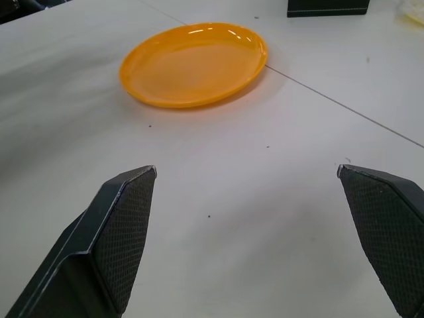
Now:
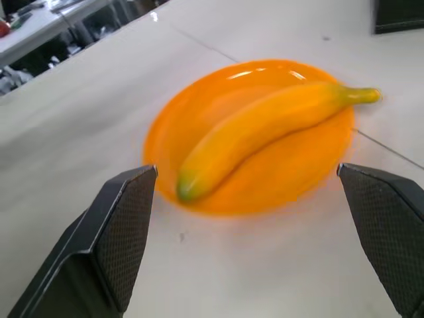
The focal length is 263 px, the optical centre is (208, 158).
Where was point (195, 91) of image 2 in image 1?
[160, 39]
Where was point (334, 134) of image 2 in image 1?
[253, 64]
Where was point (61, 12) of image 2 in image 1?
out of view
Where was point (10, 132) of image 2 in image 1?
out of view
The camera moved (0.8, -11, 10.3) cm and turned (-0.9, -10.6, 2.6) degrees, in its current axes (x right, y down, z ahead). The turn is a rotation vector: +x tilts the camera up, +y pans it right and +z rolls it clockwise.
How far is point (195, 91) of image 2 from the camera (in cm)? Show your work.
Same point in image 1: (160, 39)
Lens distortion: small
With the camera's turn undone = (160, 39) rotated by (0.9, 10.6, -2.6) degrees = (204, 37)
Shift in y = 37 - 91 = -54 px
Pixels from centre = 37 - 158 = -121 px
Depth = (focal length · move down - pixels from centre · move ahead) / shift = (263 · (-11) - (-121) · 10.3) / (-54) = (-2893 - (-1246.3)) / (-54) = -1646.7 / (-54) = 30.5 cm
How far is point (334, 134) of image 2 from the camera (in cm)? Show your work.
Same point in image 1: (253, 64)
Lens distortion: small
With the camera's turn undone = (253, 64) rotated by (0.9, 10.6, -2.6) degrees = (301, 51)
Shift in y = 51 - 134 = -83 px
Pixels from centre = 51 - 158 = -107 px
Depth = (focal length · move down - pixels from centre · move ahead) / shift = (263 · (-11) - (-107) · 10.3) / (-83) = (-2893 - (-1102.1)) / (-83) = -1790.9 / (-83) = 21.6 cm
